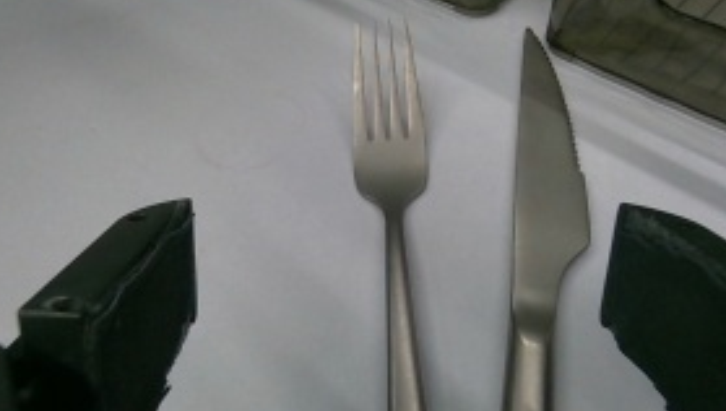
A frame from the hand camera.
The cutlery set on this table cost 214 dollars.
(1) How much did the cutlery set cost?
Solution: The cutlery set cost 214 dollars.
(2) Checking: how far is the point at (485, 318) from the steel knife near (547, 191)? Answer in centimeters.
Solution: 4.5
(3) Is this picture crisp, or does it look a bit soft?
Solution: It looks a bit soft and grainy, with dull lighting.
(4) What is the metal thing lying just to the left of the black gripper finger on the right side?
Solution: A serrated steel knife
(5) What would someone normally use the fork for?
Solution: Picking up and eating food
